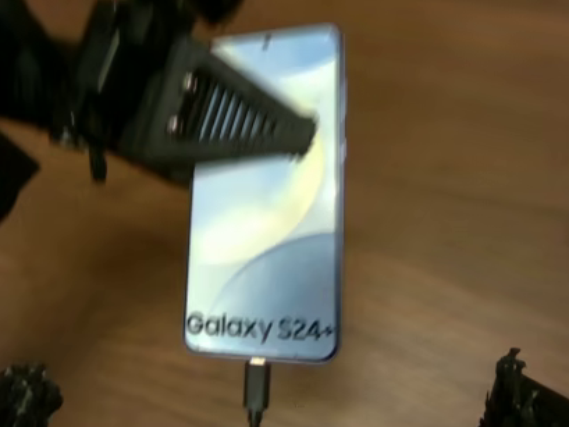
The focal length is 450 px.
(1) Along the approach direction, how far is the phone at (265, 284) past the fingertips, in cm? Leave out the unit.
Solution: 9.1
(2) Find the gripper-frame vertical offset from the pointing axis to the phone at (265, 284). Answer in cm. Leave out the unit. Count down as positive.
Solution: 3.0
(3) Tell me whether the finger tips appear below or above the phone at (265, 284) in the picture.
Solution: Below
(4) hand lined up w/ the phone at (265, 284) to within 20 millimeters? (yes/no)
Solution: No
